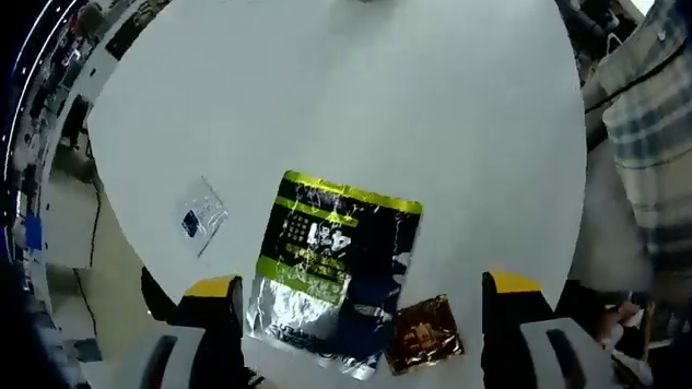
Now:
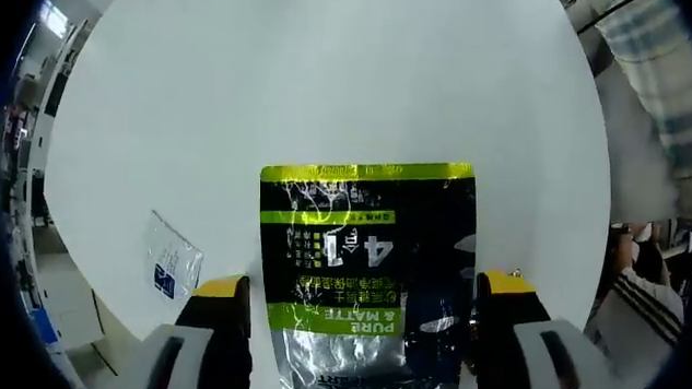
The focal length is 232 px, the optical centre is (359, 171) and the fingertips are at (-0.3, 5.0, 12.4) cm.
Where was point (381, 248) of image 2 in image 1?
[343, 240]
